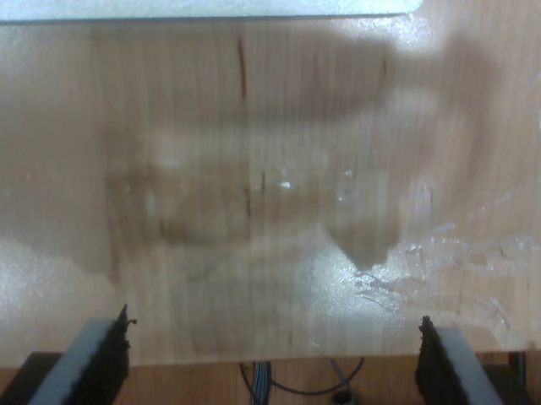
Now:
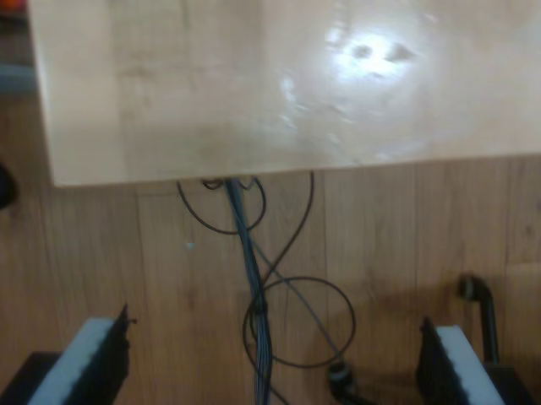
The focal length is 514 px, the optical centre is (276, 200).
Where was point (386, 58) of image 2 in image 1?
out of view
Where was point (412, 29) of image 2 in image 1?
out of view
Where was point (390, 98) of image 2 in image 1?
out of view
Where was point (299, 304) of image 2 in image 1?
hidden
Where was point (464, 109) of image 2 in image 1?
out of view
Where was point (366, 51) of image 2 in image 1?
out of view
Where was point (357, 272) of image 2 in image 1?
hidden
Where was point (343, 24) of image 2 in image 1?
out of view
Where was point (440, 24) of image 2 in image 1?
out of view
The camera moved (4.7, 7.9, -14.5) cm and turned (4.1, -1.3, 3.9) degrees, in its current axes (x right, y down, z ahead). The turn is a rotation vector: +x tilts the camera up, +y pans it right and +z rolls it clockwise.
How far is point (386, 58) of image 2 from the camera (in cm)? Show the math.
Match in image 1: out of view, so can't triangulate
Depth ≈ 30.6 cm
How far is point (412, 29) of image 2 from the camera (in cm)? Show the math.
Match in image 1: out of view, so can't triangulate
Depth ≈ 30.3 cm
